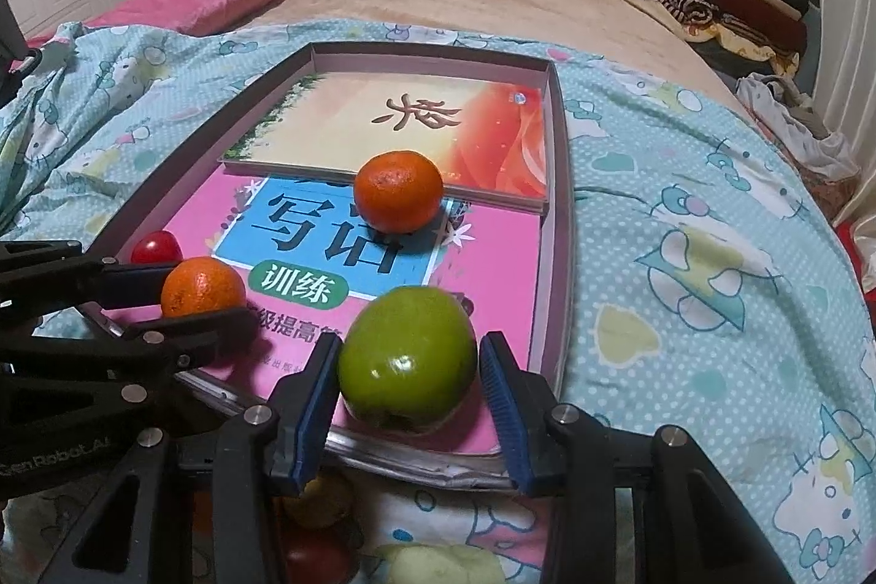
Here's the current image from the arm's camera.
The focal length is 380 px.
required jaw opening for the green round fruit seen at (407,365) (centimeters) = 4.0
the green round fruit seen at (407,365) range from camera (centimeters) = 9.8
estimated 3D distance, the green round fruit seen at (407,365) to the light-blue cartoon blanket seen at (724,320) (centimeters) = 16.5
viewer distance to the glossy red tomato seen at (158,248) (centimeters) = 15.2
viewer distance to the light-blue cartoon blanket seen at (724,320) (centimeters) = 14.1
